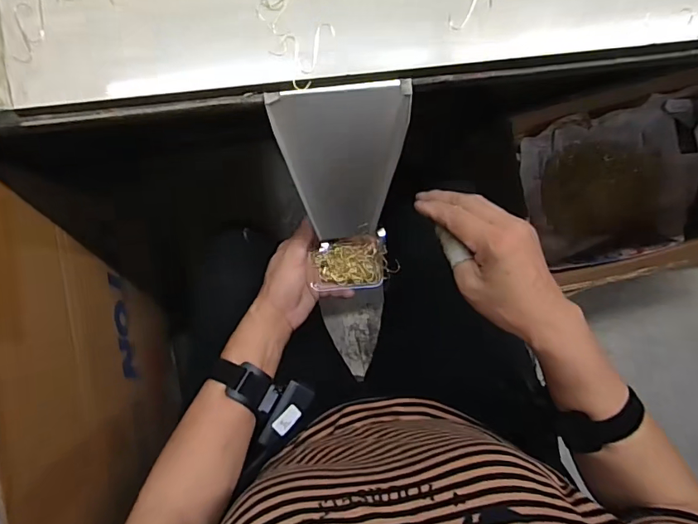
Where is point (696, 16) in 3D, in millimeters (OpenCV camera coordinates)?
(285, -201, 382)

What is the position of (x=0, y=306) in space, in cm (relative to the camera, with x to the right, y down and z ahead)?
(-28.4, 3.6, 37.8)

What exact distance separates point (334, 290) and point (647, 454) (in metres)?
0.316

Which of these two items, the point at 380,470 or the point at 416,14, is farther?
the point at 416,14

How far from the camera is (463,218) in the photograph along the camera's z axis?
0.347 metres

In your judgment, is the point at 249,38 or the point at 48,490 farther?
the point at 48,490

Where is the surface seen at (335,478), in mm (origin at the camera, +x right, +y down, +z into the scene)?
(-9, 144, 311)

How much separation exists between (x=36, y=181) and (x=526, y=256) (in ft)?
1.718

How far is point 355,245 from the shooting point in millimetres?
515

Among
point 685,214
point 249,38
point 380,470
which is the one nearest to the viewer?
point 380,470

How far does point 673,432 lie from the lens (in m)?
1.310

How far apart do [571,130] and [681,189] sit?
0.295 meters

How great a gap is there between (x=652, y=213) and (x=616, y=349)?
50.5 cm

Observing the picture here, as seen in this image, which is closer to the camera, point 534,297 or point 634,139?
point 534,297

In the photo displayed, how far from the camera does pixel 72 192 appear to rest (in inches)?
21.99

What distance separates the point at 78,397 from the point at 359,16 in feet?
1.522

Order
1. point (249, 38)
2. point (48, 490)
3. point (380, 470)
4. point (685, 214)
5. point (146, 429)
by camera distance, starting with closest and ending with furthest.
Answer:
point (380, 470), point (249, 38), point (48, 490), point (146, 429), point (685, 214)

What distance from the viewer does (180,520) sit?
1.216 ft

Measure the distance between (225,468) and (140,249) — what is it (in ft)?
1.136

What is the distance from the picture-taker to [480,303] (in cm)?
35.1

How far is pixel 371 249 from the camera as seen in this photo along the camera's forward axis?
0.512m

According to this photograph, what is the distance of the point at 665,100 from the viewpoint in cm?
100.5

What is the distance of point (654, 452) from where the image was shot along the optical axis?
36.7 cm
